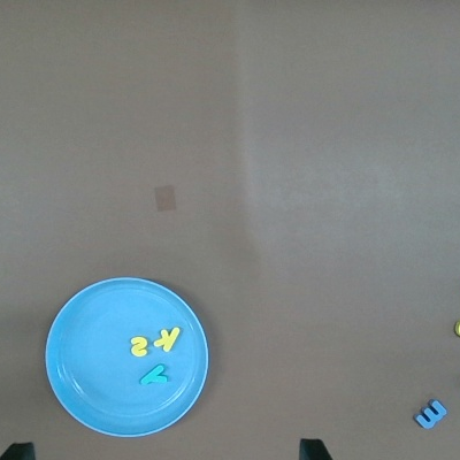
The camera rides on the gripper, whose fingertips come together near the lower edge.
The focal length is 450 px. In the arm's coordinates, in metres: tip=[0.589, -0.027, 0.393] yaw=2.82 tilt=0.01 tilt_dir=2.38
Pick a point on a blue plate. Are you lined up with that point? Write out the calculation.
Blue plate: pixel (116, 378)
Spot straight below the gripper: (187, 304)
Offset right in the image ≈ -0.091 m
Offset up in the image ≈ -0.096 m
Image right, in the arm's axes = (cos(yaw), sin(yaw)) = (cos(2.82), sin(2.82)) = (-0.949, 0.316)
Image up, in the arm's axes = (-sin(yaw), cos(yaw)) = (-0.316, -0.949)
Move = offset right × image right + offset up × image up = -0.091 × (-0.949, 0.316) + (-0.096) × (-0.316, -0.949) = (0.117, 0.062) m
Goal = tip + move = (0.589, -0.027) + (0.117, 0.062) = (0.706, 0.035) m
Distance to move = √(0.117² + 0.062²) = 0.132 m
Lined up (within 0.02 m)? 0.132 ≥ 0.02, so no
